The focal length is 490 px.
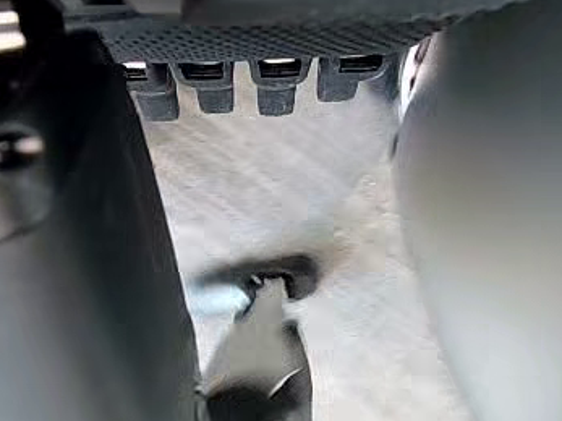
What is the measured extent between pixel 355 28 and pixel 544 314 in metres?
0.057

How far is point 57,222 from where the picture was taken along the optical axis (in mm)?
45

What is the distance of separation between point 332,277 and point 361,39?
0.635 m

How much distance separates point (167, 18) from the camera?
79mm

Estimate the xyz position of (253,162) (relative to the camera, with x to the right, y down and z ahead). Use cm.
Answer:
(-3.8, -6.6, 66.1)

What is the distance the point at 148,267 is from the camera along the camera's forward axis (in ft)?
0.197

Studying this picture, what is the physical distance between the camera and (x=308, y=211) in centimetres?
68.4

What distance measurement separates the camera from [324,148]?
0.659m

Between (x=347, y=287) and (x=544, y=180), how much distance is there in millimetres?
649

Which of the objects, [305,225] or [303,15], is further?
[305,225]

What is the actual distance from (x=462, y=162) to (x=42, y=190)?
0.179 feet

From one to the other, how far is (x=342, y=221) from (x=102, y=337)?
646mm

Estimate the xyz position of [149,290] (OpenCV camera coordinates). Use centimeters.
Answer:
(-1.7, 1.0, 6.1)

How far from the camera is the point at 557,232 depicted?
0.081 meters

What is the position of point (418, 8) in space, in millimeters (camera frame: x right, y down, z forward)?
(18, -27, 66)

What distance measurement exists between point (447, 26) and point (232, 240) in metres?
0.604

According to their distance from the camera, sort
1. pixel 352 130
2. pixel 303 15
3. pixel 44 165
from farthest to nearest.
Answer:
pixel 352 130
pixel 303 15
pixel 44 165

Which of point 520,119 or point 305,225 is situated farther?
point 305,225

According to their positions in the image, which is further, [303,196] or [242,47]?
[303,196]

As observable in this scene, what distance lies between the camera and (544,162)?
0.083 meters

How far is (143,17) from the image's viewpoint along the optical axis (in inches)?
3.10

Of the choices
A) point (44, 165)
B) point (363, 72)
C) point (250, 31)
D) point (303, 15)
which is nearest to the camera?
point (44, 165)

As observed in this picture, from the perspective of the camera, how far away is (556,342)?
0.081 metres
